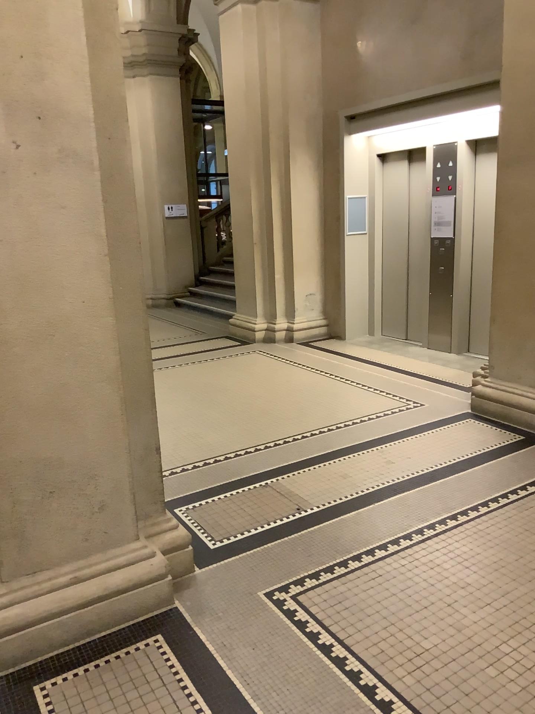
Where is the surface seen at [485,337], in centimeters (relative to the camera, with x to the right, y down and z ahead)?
(184, -10, 498)

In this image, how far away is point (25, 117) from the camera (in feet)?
6.48

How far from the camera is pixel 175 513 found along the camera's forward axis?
325cm

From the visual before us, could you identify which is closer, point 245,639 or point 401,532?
point 245,639

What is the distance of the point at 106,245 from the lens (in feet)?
7.41

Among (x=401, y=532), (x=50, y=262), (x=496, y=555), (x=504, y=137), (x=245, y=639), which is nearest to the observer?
(x=50, y=262)

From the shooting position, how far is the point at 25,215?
6.63 feet

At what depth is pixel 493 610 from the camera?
2.36 metres

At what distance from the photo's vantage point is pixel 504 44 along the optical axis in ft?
13.3

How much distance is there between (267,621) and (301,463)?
1551 millimetres

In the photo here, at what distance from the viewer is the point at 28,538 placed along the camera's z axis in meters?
2.24

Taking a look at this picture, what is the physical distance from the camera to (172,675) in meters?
2.10

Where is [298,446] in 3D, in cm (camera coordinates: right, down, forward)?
(22, 68, 413)

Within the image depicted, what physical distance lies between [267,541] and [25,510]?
1.22 m

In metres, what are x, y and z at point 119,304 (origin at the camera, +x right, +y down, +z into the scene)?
(-0.57, -0.17, 2.30)

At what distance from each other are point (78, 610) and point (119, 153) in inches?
70.6

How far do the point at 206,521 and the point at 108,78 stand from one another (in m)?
2.17

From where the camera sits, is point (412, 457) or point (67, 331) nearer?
point (67, 331)

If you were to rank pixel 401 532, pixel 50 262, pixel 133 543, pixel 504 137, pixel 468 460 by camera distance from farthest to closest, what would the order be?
1. pixel 504 137
2. pixel 468 460
3. pixel 401 532
4. pixel 133 543
5. pixel 50 262

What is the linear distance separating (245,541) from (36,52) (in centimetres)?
227

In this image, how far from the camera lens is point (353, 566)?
2701mm

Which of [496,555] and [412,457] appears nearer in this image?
[496,555]

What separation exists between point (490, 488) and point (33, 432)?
2.47 meters
